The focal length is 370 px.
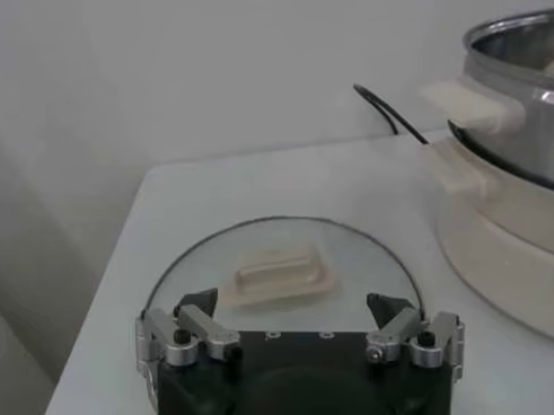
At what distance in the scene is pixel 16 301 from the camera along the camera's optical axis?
790 mm

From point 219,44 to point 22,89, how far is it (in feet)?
1.022

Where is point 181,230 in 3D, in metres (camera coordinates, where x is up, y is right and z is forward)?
(-0.031, -0.127, 0.491)

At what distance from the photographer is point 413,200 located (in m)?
0.506

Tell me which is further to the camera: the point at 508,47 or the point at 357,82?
the point at 357,82

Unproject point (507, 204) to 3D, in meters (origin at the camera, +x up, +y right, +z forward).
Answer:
(0.002, 0.187, 0.301)

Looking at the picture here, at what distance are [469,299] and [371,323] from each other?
0.345ft

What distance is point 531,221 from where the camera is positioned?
0.947ft

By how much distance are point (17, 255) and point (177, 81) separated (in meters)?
0.484

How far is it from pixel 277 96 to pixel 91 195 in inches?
14.87

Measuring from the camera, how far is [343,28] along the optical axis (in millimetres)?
563

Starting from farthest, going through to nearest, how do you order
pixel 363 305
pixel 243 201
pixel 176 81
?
pixel 176 81, pixel 243 201, pixel 363 305

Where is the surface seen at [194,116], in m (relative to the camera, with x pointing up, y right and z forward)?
(0.150, -0.136, 0.613)

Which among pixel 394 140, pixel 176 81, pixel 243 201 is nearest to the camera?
pixel 243 201

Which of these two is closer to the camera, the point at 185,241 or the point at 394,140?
the point at 185,241

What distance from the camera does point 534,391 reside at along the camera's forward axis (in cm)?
28.9

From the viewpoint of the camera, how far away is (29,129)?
595 millimetres

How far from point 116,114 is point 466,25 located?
572 mm

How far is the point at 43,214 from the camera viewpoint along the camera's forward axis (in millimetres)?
681

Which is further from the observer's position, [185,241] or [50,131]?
[50,131]

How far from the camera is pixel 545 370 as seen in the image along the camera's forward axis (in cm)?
30.2

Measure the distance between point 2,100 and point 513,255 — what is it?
2.317 feet

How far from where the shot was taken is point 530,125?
26.1 cm
